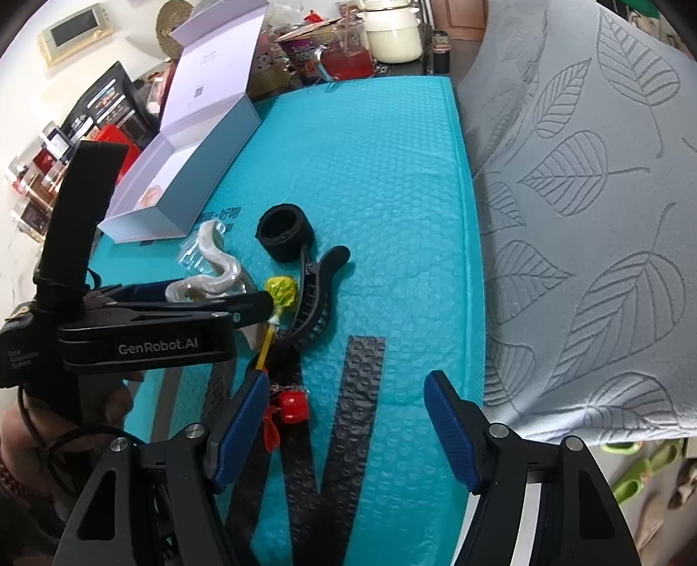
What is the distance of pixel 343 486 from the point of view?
129mm

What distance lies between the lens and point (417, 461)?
127 mm

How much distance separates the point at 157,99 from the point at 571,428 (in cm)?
83.9

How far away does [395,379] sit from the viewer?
155 millimetres

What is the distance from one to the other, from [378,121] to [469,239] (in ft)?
0.618

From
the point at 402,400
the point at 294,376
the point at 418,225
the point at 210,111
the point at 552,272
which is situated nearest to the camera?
the point at 402,400

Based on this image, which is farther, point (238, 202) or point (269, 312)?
point (238, 202)

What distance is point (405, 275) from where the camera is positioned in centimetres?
18.5

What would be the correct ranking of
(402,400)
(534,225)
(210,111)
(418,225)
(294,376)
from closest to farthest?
(402,400), (294,376), (418,225), (534,225), (210,111)

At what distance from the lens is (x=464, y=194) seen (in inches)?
7.82

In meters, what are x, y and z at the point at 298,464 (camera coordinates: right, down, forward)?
(-0.030, 0.110, 0.143)

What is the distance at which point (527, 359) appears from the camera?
234mm

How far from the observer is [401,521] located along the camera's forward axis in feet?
0.358

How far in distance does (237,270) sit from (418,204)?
0.144 m

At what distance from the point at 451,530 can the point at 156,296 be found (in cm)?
24.4

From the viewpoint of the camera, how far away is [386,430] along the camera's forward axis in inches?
5.55

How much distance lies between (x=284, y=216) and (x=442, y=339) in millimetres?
150

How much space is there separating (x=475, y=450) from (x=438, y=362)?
87 mm

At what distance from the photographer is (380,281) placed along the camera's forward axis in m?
0.188

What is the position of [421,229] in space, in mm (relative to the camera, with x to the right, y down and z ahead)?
(53, -39, 198)

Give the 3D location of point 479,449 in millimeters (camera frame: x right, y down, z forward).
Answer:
(39, 49, 67)

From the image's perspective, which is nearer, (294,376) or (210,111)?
(294,376)
